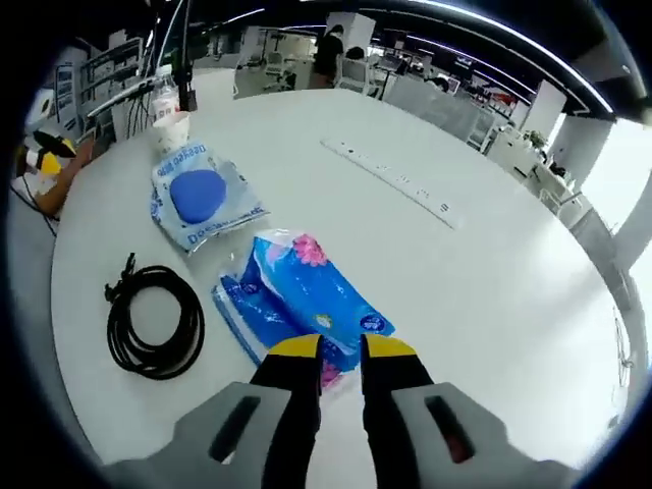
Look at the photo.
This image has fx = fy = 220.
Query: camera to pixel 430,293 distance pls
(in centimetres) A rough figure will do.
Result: 22 centimetres.
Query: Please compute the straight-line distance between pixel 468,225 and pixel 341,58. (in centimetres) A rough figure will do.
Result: 294 centimetres.
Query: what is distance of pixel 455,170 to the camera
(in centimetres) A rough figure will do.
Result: 47 centimetres.
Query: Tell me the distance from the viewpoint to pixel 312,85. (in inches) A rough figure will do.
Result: 125 inches.
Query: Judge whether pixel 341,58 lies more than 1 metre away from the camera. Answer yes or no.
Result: Yes.
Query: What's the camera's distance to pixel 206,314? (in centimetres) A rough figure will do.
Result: 16 centimetres.
